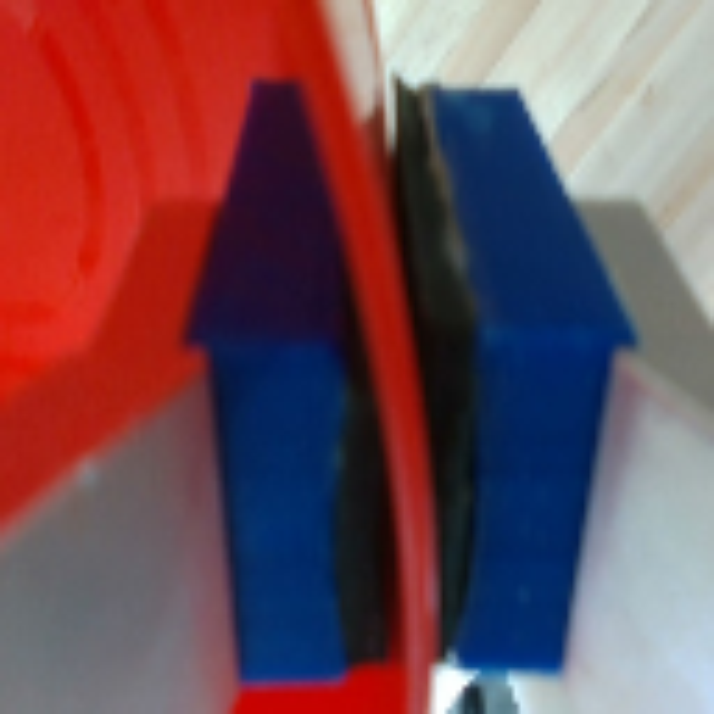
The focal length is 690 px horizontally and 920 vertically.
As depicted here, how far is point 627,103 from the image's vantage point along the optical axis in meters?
0.602

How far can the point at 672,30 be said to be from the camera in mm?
588

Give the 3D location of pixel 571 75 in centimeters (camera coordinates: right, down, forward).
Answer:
(18.1, -17.8, 59.0)

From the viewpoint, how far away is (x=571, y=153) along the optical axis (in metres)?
0.609

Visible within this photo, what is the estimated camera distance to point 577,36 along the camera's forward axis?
58.1 cm

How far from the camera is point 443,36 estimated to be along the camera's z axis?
1.874 feet

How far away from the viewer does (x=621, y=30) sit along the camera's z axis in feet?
1.915

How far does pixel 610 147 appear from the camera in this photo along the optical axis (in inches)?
24.08

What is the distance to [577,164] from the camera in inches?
24.13

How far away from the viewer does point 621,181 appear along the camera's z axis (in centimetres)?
62.3

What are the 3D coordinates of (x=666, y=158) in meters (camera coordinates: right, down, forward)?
(0.276, -0.131, 0.621)
